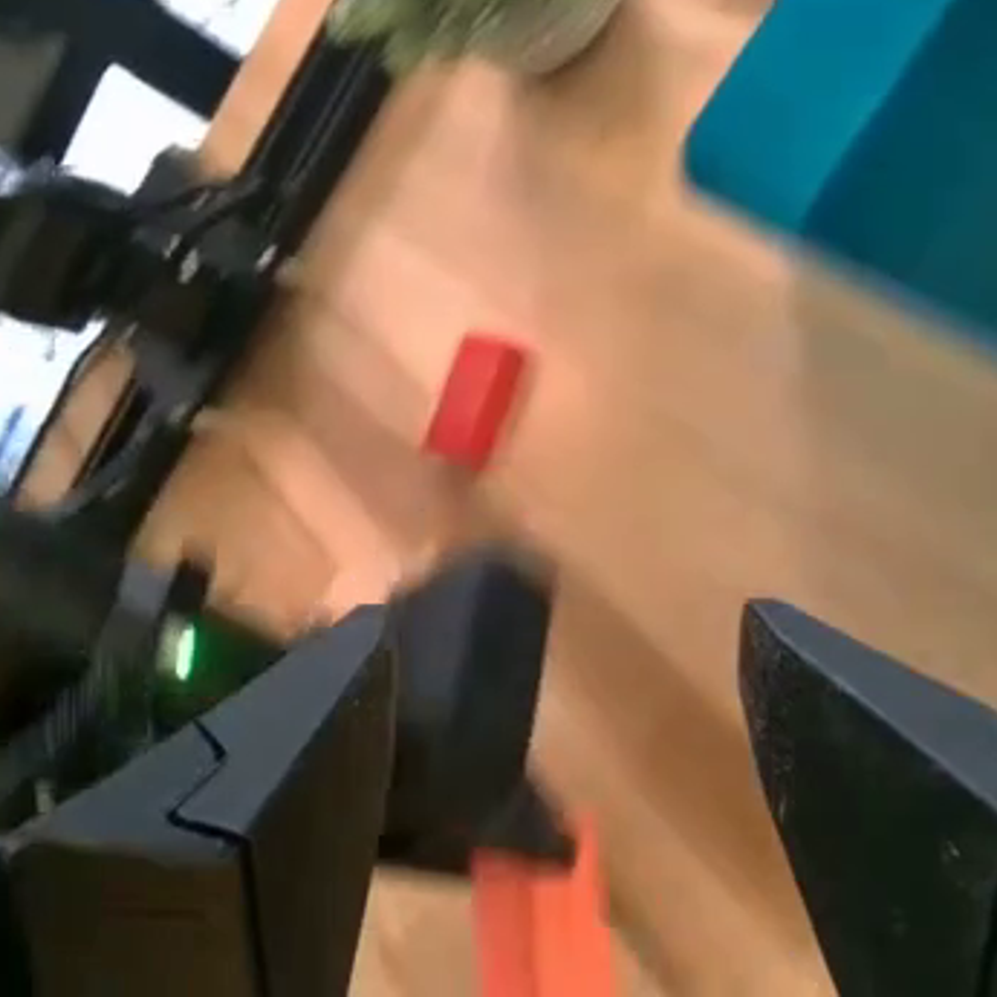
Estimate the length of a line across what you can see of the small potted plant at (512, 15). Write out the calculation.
Physical size ≈ 12.4 cm
Edges: (330, 15), (611, 15)
Apparent size = 611 - 330 = 281 px
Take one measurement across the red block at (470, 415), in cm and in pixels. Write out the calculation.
Physical size ≈ 5.8 cm
Edges: (453, 462), (499, 340)
Apparent size = √((499 - 453)² + (462 - 340)²) = 130 px
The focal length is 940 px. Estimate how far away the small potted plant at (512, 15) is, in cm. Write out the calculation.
Depth = focal length · physical size / apparent size = 940 · 12.4 / 281 = 41.5 cm
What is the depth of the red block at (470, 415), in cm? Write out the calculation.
Depth = focal length · physical size / apparent size = 940 · 5.8 / 130 = 41.9 cm
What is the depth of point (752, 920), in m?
0.301
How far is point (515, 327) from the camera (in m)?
0.432
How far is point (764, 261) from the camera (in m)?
0.354
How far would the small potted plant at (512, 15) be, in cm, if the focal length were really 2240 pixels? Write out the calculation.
Depth = focal length · physical size / apparent size = 2240 · 12.4 / 281 = 98.8 cm
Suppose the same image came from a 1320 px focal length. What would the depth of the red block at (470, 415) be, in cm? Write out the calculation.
Depth = focal length · physical size / apparent size = 1320 · 5.8 / 130 = 58.9 cm
